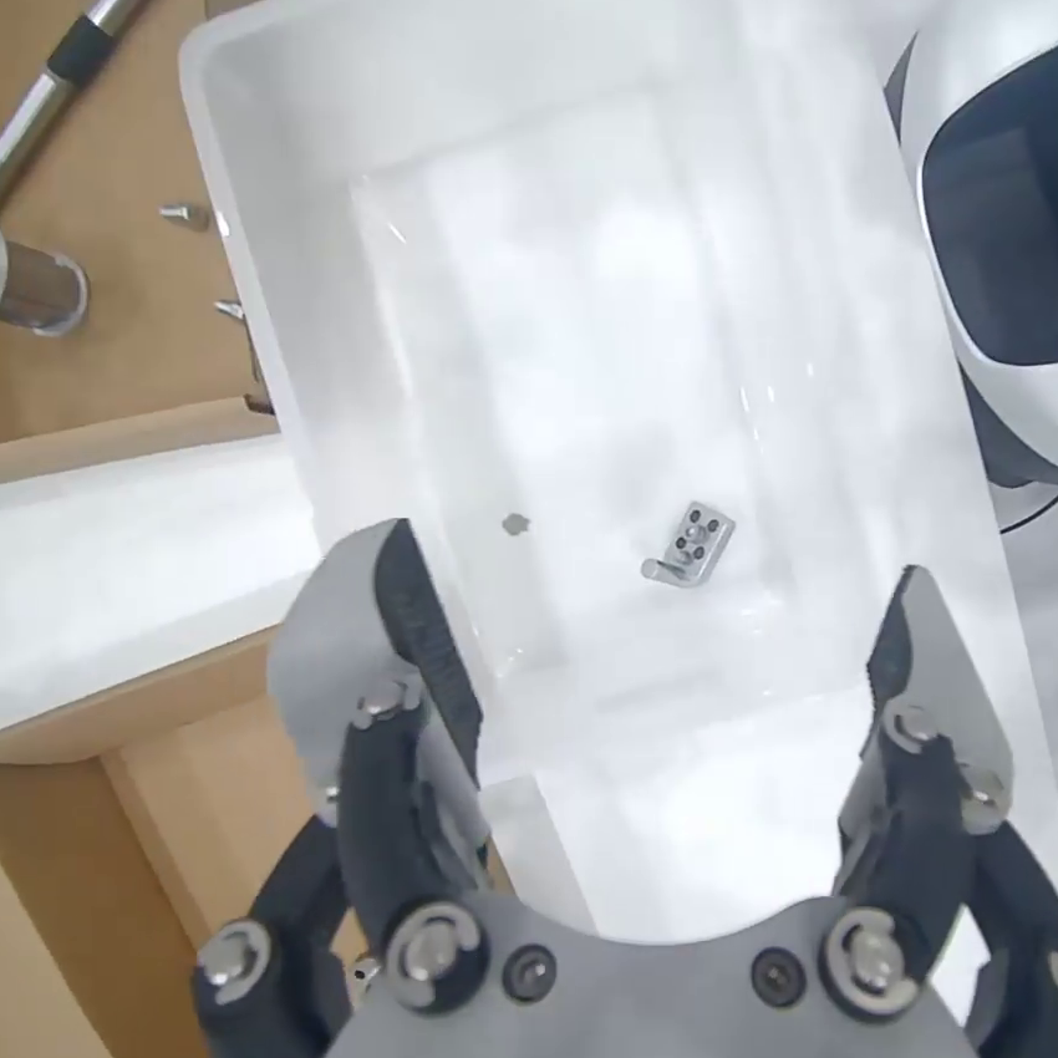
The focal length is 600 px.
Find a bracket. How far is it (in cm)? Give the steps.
Pixel: (688, 544)
Opposite edges: (664, 584), (722, 513)
Size in pixels = √((722 - 664)² + (584 - 513)²) = 92 px
Actual size ≈ 4.6 cm
Depth = focal length × actual size / size in pixels = 600 × 4.6 / 92 = 30.0 cm
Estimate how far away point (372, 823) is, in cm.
7.7
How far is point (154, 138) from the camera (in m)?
0.276
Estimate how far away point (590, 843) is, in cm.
33.4
